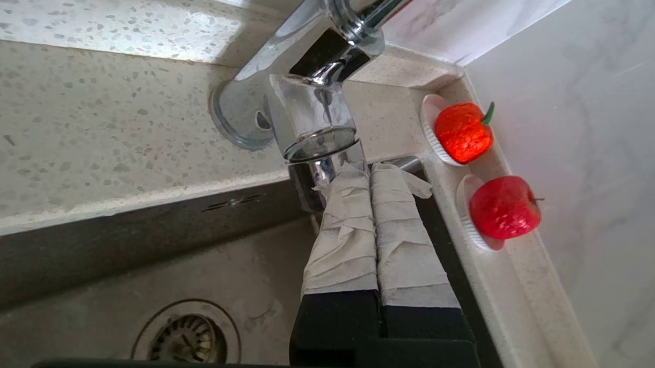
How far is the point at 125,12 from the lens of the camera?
184 mm

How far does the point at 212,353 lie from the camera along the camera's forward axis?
1.222 feet

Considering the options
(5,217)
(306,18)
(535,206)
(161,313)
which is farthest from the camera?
(535,206)

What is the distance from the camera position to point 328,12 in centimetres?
18.0

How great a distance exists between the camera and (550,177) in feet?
1.53

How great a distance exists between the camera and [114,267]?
1.005 feet

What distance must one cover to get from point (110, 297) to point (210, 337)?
0.11 metres

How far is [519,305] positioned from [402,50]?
37.1 cm

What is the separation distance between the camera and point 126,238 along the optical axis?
24.3 centimetres

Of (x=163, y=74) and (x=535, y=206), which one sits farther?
(x=535, y=206)

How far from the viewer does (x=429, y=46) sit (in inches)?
16.21

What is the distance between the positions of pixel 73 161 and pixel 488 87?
1.668 ft

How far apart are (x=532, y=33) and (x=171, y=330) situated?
1.855 ft

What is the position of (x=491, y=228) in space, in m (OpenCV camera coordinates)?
(0.210, 0.057, 0.441)

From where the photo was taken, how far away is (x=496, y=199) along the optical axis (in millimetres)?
432

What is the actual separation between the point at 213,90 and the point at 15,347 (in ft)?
0.85

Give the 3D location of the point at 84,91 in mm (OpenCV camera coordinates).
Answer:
(-129, -49, 186)

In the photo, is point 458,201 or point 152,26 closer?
point 152,26

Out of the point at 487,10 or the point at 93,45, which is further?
the point at 487,10

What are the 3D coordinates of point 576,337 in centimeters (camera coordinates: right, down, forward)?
(34.3, 21.1, 46.7)

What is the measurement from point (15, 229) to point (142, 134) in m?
0.07

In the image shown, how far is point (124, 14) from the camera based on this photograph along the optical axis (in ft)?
0.60

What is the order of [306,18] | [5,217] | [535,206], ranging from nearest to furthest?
[5,217], [306,18], [535,206]
